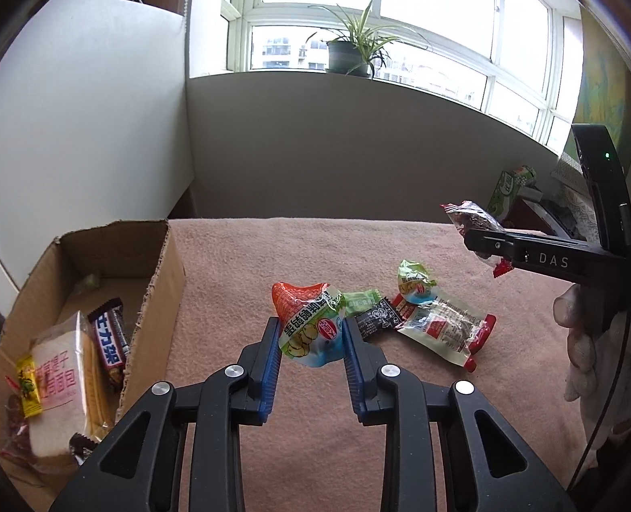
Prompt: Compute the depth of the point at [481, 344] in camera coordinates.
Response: That's 17.5 centimetres.

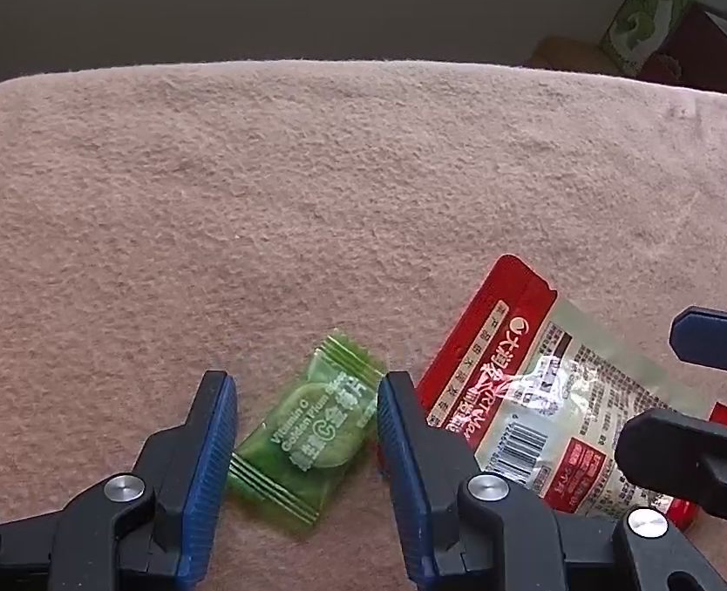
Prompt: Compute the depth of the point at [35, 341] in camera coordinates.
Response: That's 11.7 centimetres.

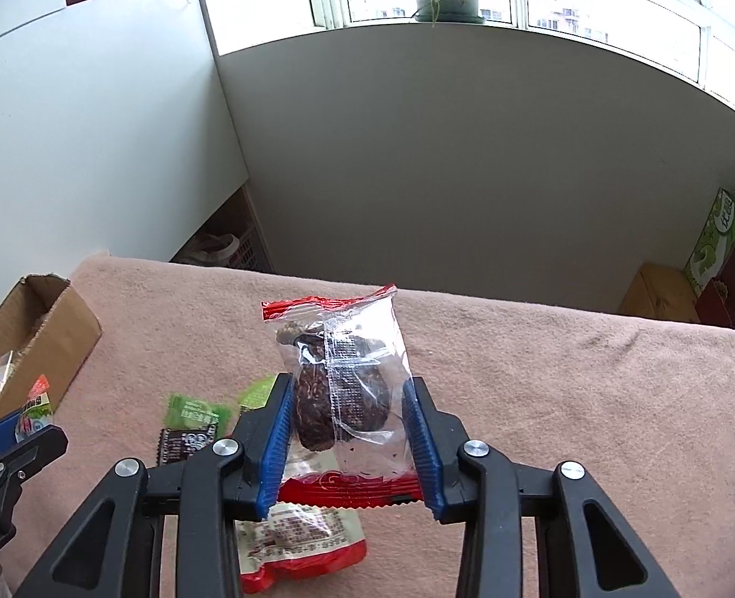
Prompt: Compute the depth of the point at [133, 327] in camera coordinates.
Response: That's 25.2 centimetres.

